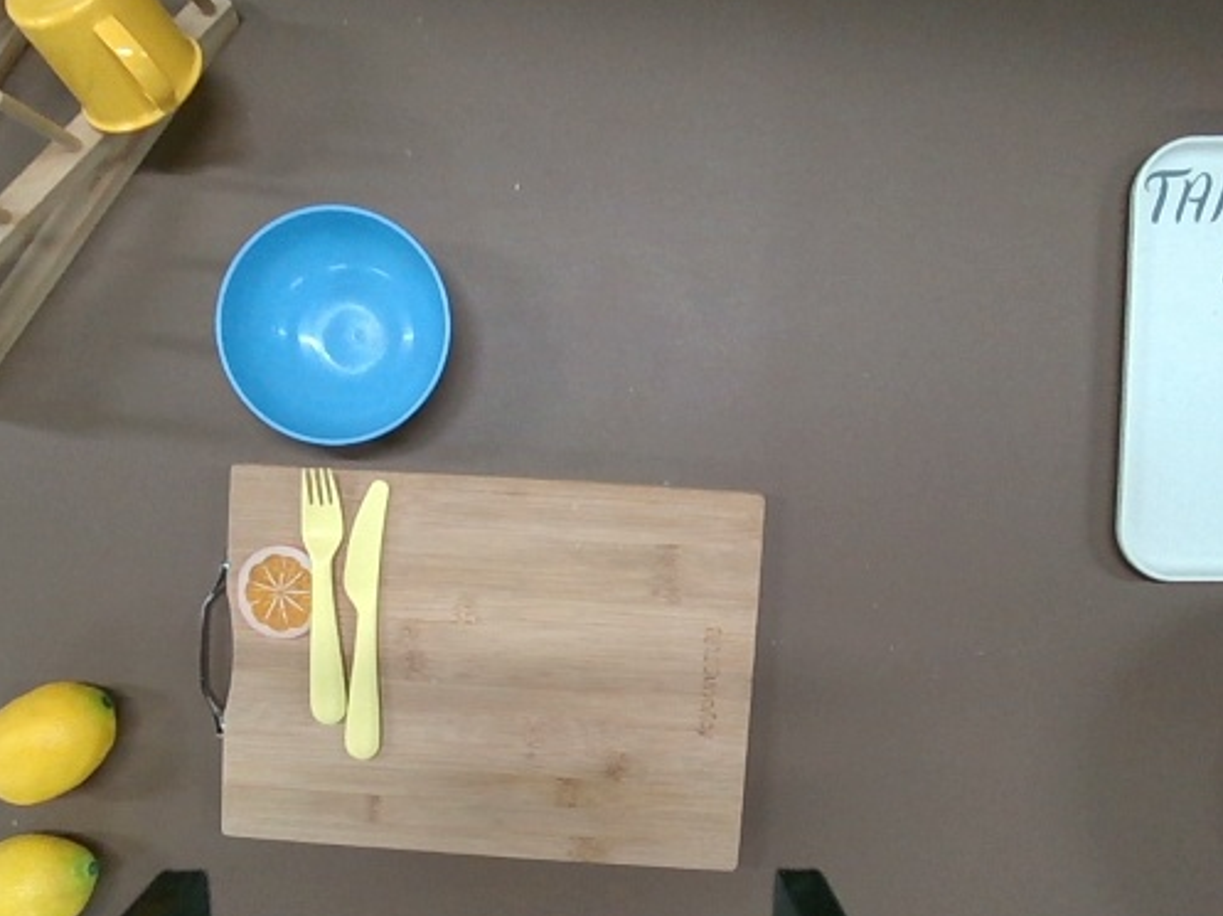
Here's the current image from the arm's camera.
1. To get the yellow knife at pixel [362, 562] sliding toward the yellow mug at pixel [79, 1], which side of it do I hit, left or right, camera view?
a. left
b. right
b
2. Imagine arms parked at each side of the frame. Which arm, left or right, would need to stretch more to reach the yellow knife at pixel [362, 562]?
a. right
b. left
a
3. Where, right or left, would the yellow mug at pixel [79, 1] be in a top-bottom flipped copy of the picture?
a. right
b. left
b
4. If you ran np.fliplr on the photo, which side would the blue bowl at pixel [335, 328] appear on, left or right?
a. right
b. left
a
